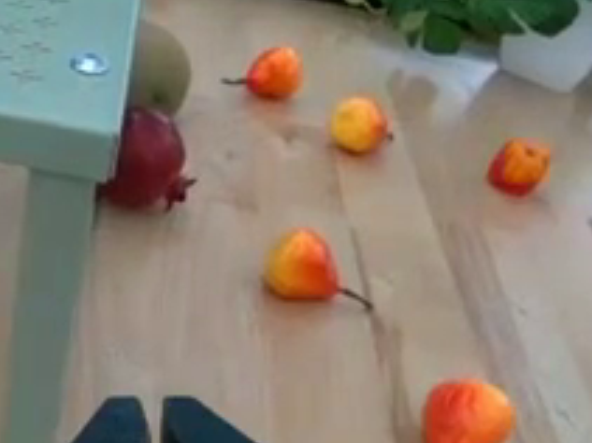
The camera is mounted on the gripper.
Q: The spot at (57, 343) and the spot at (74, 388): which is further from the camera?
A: spot at (74, 388)
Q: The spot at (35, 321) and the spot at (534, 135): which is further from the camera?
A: spot at (534, 135)
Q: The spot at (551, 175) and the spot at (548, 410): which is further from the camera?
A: spot at (551, 175)
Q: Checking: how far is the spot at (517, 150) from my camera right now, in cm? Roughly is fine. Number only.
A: 55
